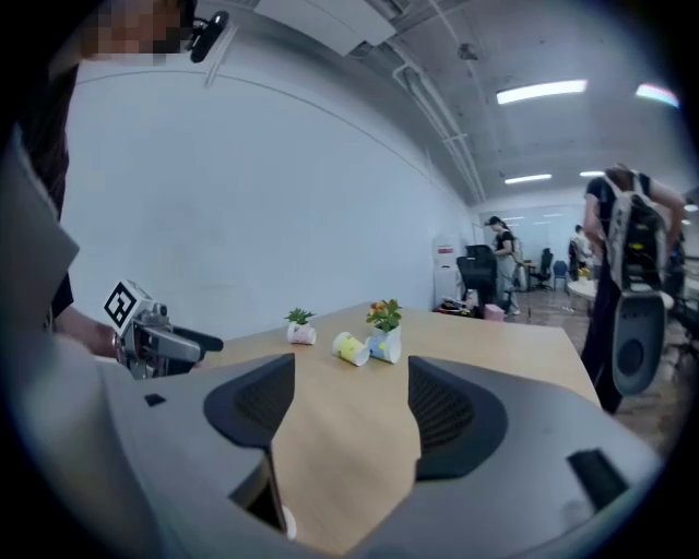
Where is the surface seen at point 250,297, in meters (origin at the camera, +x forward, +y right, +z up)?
(0.654, -0.437, -0.101)

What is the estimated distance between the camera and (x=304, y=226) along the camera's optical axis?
0.834 metres

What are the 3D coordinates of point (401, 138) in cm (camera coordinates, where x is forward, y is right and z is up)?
(164.5, 63.7, 169.8)

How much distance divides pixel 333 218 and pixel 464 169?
343.3cm

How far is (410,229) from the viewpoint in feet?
5.266

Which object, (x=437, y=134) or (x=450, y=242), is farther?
(x=437, y=134)

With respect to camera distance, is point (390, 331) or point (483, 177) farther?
point (483, 177)

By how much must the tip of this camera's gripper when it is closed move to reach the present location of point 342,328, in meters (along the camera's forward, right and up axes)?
(0.566, -0.026, -0.173)

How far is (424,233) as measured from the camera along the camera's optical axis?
1.850 meters

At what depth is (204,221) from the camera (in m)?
0.521

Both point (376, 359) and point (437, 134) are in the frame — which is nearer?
point (376, 359)

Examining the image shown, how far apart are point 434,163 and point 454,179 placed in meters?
1.592

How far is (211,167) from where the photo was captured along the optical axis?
511 millimetres

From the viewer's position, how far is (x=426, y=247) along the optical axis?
1883mm

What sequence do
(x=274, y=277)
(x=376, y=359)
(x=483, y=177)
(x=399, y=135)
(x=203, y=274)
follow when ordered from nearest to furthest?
1. (x=376, y=359)
2. (x=203, y=274)
3. (x=274, y=277)
4. (x=399, y=135)
5. (x=483, y=177)

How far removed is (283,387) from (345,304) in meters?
0.947

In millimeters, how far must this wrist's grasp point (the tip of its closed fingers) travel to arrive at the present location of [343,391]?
287

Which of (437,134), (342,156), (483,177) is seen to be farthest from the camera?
(483,177)

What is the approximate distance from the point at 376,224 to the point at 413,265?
672mm

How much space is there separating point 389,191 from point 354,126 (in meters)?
0.651

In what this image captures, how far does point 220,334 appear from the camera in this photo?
21.96 inches

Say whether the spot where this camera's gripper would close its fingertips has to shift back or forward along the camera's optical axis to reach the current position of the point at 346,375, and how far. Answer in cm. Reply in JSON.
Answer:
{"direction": "forward", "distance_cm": 26.1}

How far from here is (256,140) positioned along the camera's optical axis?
2.067 ft

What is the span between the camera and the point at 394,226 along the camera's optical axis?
1.410m

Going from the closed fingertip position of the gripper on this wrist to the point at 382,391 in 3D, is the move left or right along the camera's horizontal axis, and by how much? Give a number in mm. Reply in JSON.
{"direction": "right", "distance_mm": 77}

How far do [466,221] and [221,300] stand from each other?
17.590 feet

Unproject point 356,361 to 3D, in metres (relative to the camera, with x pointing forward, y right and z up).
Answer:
(0.392, 0.017, -0.225)
